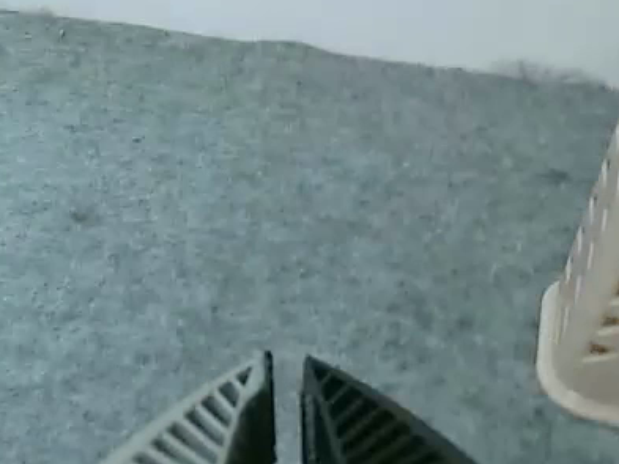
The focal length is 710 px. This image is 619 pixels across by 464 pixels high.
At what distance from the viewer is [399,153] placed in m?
0.371

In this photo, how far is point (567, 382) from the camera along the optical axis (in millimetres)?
249

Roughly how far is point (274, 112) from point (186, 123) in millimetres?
48

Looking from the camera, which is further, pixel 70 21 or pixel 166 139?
pixel 70 21

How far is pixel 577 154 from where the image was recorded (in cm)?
37.4

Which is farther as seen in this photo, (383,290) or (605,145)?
(605,145)

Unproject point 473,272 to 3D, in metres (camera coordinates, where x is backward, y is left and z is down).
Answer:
(-0.304, -0.071, 0.018)

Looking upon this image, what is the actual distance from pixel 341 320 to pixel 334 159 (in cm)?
10.9

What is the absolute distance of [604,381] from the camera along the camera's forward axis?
0.789ft

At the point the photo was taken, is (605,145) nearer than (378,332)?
No

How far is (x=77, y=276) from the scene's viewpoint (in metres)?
0.298

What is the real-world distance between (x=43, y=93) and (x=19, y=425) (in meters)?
0.216

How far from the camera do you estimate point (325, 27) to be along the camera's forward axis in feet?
1.505

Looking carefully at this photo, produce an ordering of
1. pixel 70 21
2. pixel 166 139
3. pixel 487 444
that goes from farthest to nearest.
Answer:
pixel 70 21 → pixel 166 139 → pixel 487 444

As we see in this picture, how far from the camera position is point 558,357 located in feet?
0.830

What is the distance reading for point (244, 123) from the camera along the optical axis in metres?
0.386

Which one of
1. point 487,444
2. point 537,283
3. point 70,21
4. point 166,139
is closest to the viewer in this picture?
point 487,444

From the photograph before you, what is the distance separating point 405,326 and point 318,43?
0.246 meters

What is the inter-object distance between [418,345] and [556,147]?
166mm

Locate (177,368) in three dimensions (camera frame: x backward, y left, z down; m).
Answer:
(-0.263, 0.049, 0.050)

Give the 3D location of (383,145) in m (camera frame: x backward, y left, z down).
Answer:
(-0.375, -0.039, -0.046)

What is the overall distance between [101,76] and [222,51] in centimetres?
7.6

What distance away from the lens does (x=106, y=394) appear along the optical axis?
0.255 metres
